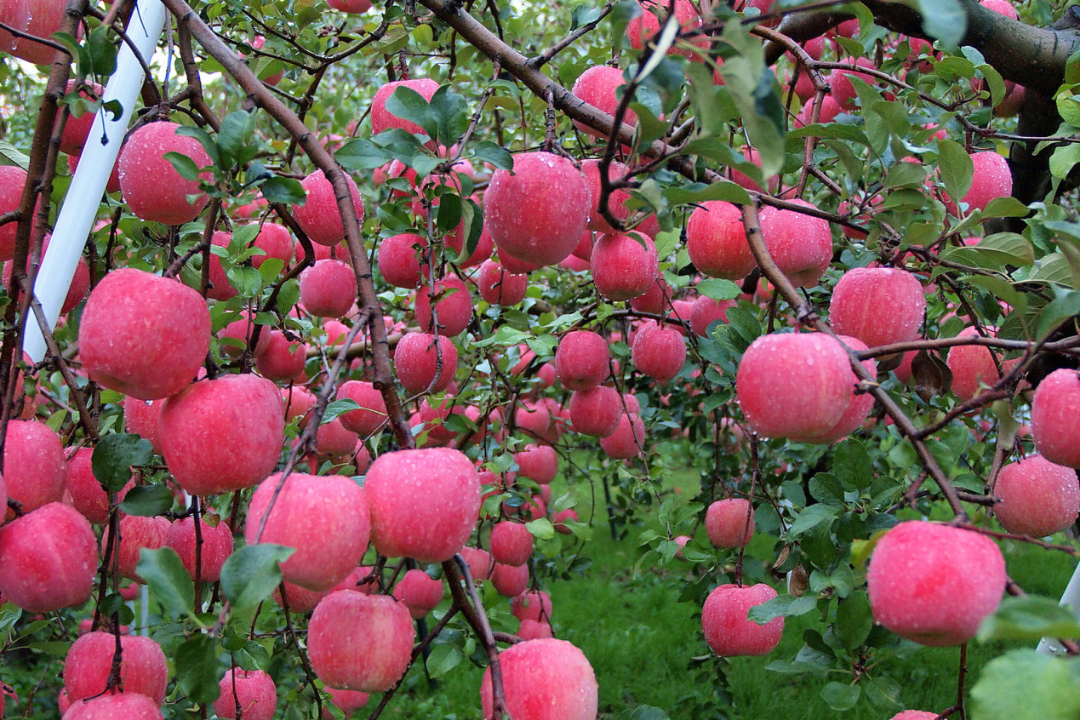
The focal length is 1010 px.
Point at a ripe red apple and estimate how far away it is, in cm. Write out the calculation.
Location: (935, 581)
Endpoints: (867, 581), (1006, 582)
Apparent span = √((1006 − 867)² + (582 − 581)²) = 139 px
True span ≈ 8.8 cm
Distance = focal length × true span ÷ apparent span = 1010 × 8.8 ÷ 139 = 63.9 cm
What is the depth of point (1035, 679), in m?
0.49
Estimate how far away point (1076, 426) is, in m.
0.70
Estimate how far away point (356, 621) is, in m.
0.73
